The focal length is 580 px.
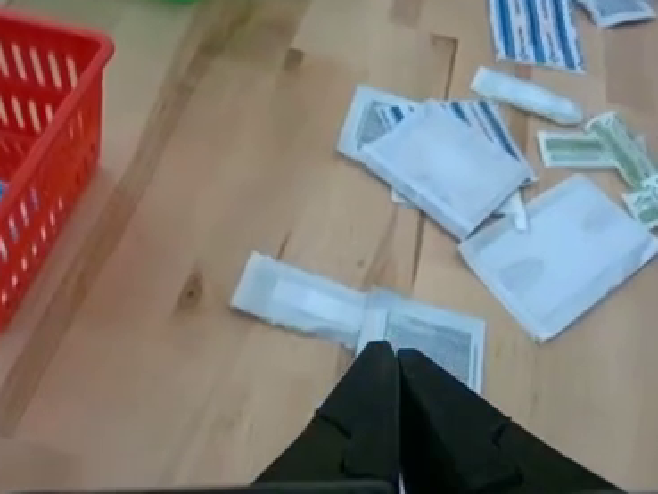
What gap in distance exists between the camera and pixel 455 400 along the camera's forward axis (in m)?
0.081

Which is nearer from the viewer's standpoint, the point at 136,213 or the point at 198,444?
the point at 198,444

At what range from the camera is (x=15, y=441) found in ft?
0.607

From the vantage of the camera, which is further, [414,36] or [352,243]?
[414,36]

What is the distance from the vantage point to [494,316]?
23.1 cm

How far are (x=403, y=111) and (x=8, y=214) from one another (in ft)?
0.609

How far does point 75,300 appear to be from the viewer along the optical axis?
215mm

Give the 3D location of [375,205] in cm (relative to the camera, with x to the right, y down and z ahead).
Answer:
(2.1, -1.8, 25.6)

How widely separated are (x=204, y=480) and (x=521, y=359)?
125 millimetres

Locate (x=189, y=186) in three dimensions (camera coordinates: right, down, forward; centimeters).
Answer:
(-5.9, -2.6, 25.1)

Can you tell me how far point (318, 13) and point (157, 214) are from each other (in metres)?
0.160

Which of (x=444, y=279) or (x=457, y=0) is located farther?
(x=457, y=0)

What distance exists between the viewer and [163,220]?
0.785ft

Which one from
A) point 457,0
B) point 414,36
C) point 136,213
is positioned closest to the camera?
point 136,213

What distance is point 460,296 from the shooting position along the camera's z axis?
234 millimetres

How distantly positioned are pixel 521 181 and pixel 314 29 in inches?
5.53

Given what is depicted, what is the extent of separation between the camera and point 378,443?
68mm

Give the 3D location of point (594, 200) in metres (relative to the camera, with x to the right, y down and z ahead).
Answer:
(0.127, -0.022, 0.272)

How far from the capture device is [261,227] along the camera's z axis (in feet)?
0.797

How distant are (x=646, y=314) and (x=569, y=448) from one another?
0.075 meters

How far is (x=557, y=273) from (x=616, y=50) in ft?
0.577

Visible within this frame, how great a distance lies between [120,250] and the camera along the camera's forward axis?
229 mm

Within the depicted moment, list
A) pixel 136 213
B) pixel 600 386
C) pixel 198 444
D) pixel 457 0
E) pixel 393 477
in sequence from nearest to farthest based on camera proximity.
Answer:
pixel 393 477 < pixel 198 444 < pixel 600 386 < pixel 136 213 < pixel 457 0
